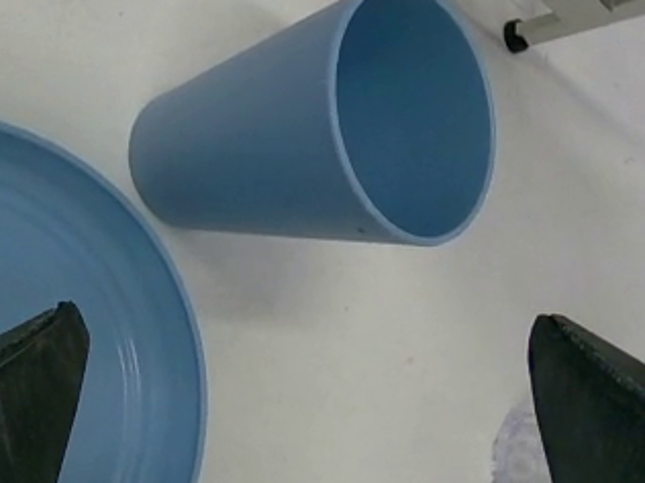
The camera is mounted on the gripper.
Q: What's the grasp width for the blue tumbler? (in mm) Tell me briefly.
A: 74 millimeters, roughly.
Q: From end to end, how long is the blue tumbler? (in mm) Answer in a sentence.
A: It measures roughly 131 millimeters.
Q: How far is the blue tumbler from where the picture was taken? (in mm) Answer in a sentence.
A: It's about 258 millimeters away.
